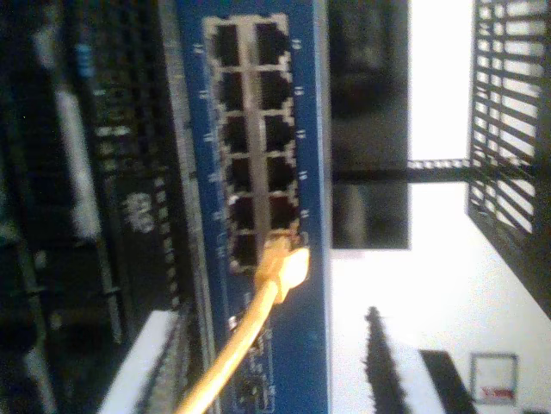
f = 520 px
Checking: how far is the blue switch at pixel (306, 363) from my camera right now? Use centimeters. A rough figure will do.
around 20 centimeters

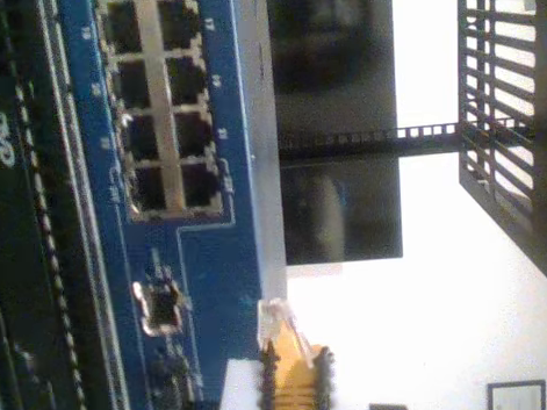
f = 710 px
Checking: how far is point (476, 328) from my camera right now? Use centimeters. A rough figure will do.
around 391 centimeters

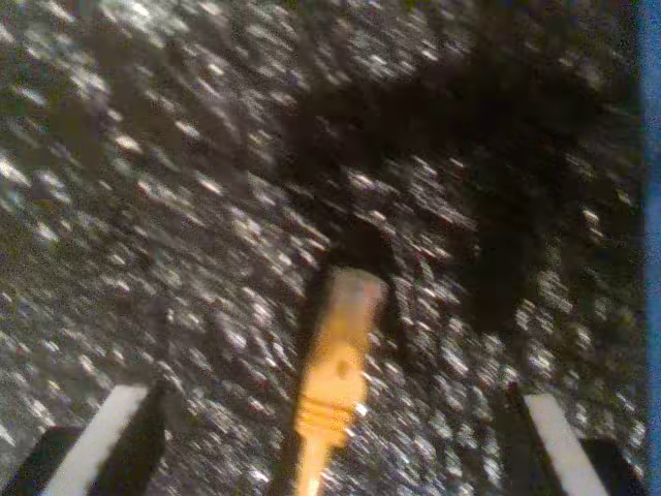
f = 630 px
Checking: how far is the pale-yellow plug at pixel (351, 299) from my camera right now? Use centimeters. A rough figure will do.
around 14 centimeters

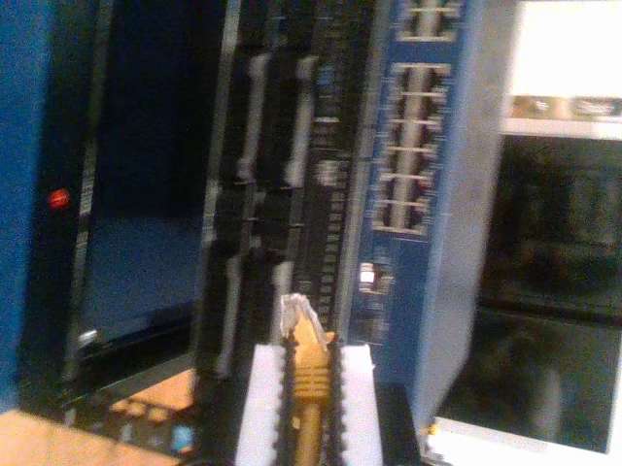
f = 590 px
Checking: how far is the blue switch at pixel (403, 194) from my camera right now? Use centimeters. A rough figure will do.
around 31 centimeters

